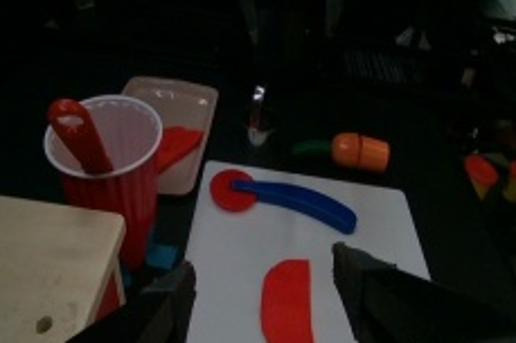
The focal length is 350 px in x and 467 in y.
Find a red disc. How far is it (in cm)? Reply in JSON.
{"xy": [228, 199], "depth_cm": 43.5}
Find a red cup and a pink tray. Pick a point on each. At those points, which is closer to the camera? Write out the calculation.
Red cup: at (129, 129), depth ≈ 36.7 cm
Pink tray: at (176, 102), depth ≈ 56.5 cm
Compare the depths: 36.7 < 56.5
Closer to the camera: red cup
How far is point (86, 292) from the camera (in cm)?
21.8
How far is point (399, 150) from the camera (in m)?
0.55
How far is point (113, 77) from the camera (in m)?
0.59
